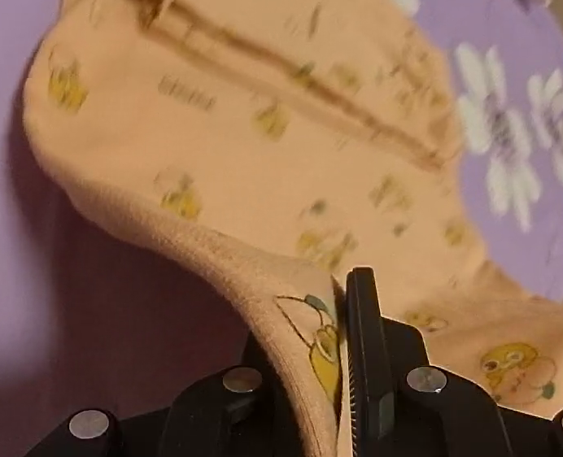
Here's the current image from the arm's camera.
Estimate the distance that separates the spot at (297, 99) and the peach baby garment at (259, 118). Report lengths in centimeters.
Answer: 3.7 centimetres.
What is the distance between the camera and the peach baby garment at (259, 118) (centimeters)?
Answer: 26.6 centimetres.
Is the spot at (105, 198) at a shallower depth than the spot at (297, 99)?
Answer: Yes.
